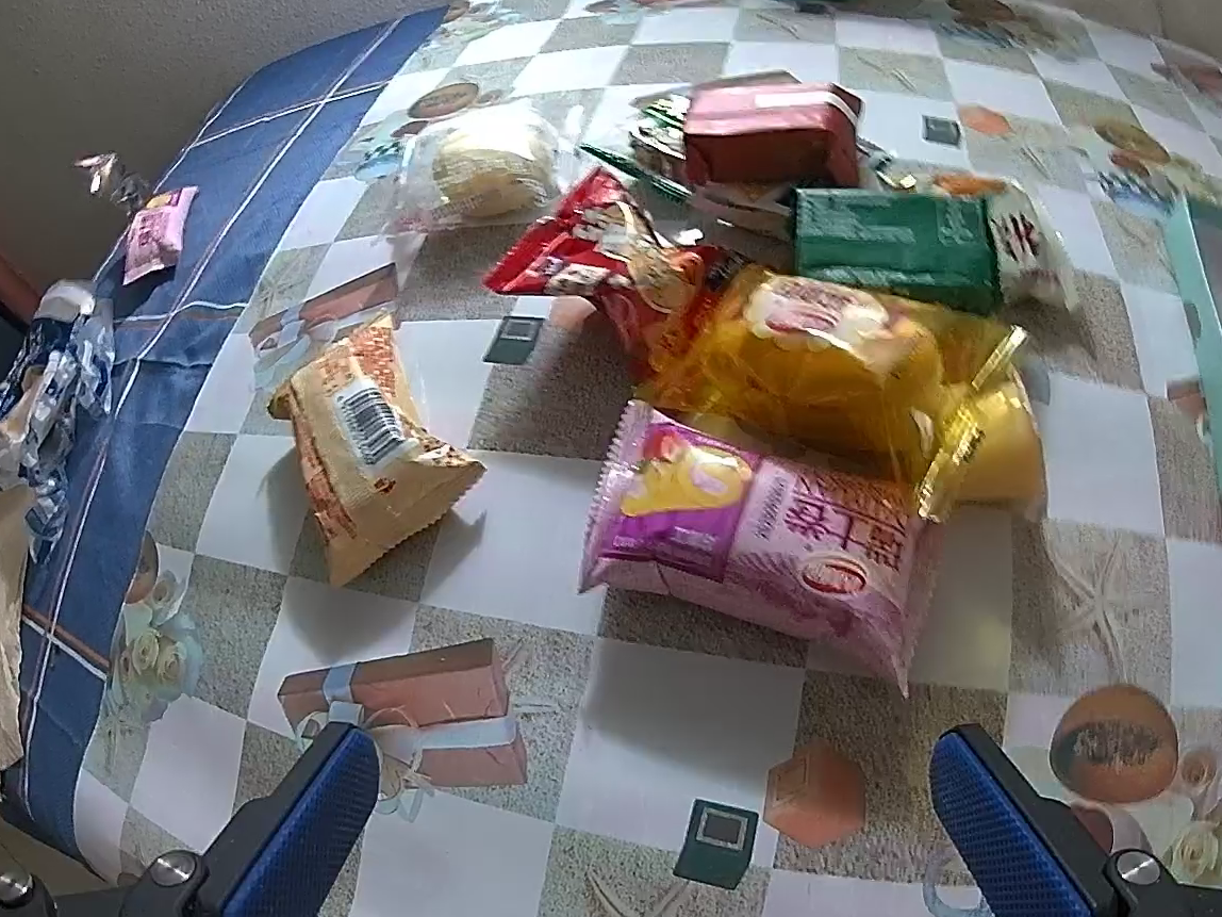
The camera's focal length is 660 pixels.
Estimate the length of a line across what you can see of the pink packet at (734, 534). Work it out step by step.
Actual size ≈ 10.3 cm
Opposite edges: (596, 490), (930, 597)
Apparent size = √((930 - 596)² + (597 - 490)²) = 351 px
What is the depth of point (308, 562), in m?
0.23
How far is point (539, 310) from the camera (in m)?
0.26
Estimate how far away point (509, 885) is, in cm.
17.9
